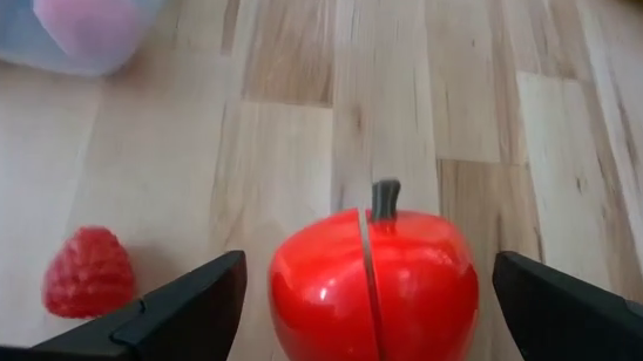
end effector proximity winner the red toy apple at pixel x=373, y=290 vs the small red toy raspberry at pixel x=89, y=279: red toy apple
